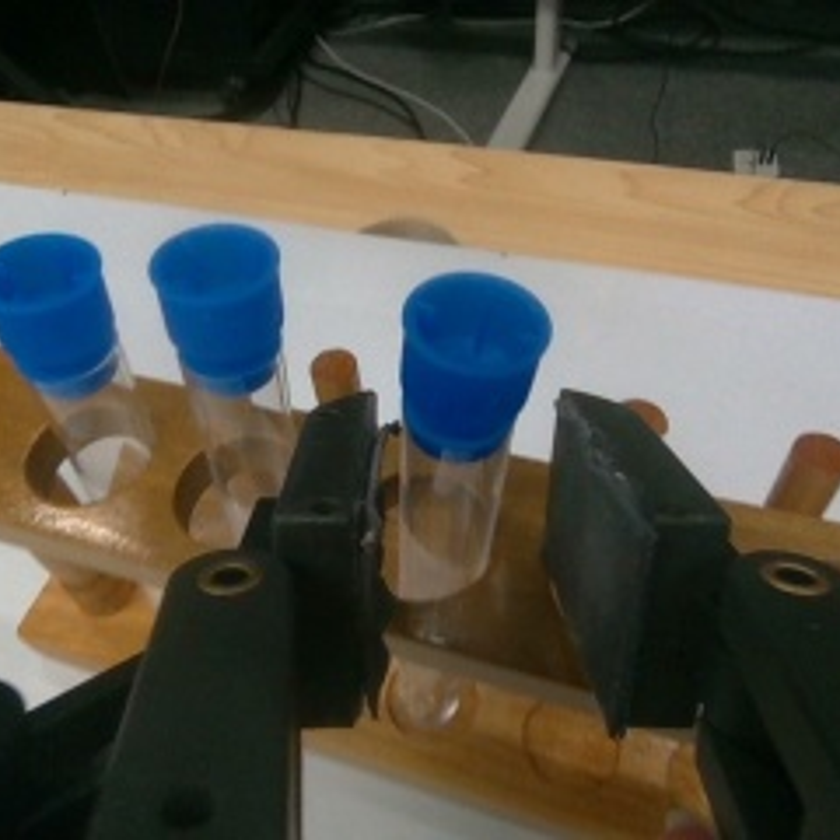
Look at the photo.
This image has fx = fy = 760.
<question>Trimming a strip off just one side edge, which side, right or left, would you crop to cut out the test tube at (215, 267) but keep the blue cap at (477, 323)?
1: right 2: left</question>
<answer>2: left</answer>
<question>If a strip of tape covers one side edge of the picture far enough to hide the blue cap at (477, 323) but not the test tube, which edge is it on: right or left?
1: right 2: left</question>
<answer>1: right</answer>
